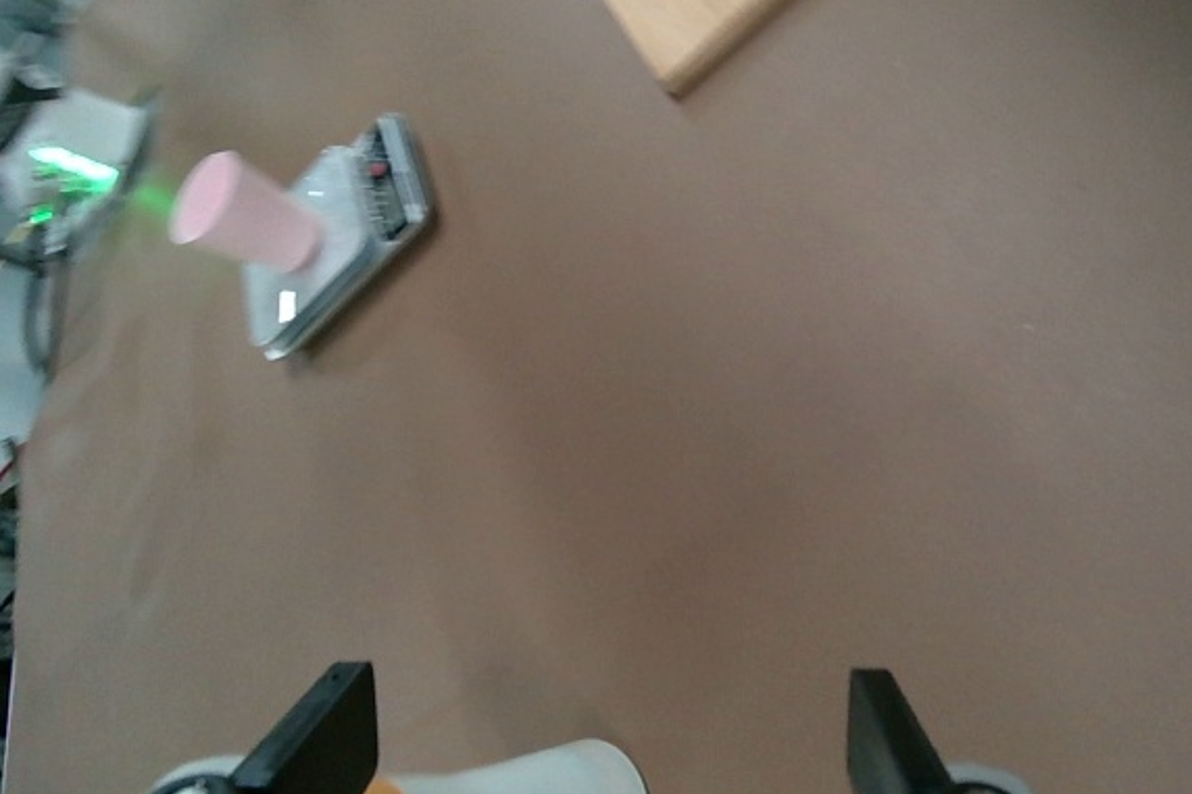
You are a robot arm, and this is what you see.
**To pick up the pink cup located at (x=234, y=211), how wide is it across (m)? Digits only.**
0.070

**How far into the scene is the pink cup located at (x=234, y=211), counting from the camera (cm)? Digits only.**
59.7

